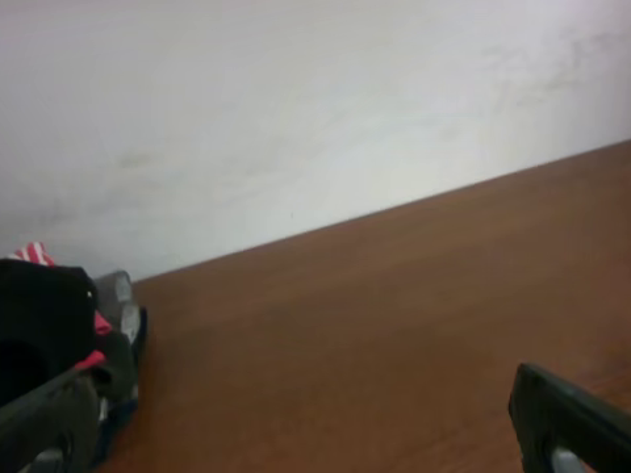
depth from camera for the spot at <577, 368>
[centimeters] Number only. 37.5
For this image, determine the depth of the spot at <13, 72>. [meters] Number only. 0.453
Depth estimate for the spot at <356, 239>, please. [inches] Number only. 24.2
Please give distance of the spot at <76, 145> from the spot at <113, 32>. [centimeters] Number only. 13.8
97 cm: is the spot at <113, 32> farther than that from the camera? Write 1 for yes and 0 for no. 0
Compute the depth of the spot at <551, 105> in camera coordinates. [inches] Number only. 27.3
